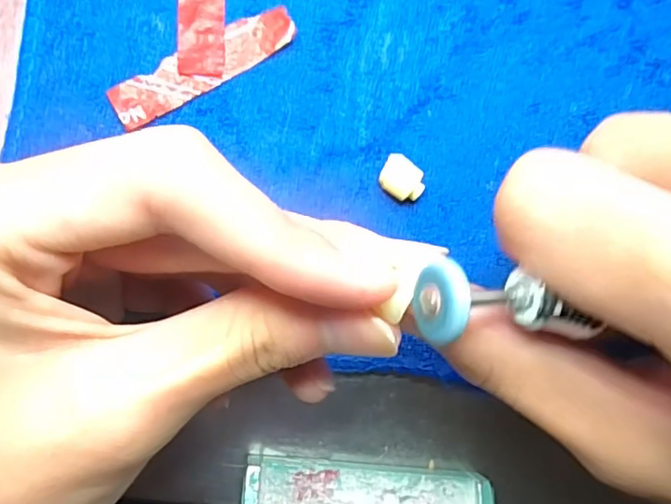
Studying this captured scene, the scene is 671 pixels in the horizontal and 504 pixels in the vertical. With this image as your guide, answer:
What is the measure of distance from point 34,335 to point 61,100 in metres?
0.096

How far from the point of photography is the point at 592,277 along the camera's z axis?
0.097 meters

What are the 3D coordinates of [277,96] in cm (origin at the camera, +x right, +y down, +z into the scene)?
(-1.9, -4.6, 18.3)

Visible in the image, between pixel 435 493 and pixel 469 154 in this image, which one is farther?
pixel 469 154

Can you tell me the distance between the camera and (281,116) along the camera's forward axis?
18.2cm

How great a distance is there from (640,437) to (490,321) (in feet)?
0.114

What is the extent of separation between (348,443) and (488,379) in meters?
0.071

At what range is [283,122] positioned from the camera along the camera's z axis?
0.597 feet

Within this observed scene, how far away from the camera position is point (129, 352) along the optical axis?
113 mm

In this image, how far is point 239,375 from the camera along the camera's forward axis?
0.381 feet

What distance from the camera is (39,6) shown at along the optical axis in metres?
0.173

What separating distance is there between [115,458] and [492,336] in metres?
0.080

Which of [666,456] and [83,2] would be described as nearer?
[666,456]

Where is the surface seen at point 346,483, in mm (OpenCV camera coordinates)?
(3, 69, 164)

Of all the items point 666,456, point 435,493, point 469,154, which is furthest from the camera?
point 469,154

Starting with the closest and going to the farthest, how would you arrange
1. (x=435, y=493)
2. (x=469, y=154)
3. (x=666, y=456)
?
(x=666, y=456) → (x=435, y=493) → (x=469, y=154)

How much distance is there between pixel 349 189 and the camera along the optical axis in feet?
0.597

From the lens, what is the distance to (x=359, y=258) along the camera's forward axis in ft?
0.355

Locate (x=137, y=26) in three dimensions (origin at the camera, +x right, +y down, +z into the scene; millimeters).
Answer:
(-61, -67, 179)

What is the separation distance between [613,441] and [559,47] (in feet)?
0.424

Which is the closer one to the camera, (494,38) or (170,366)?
(170,366)

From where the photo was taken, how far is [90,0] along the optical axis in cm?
17.9

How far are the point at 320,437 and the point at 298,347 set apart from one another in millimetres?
70
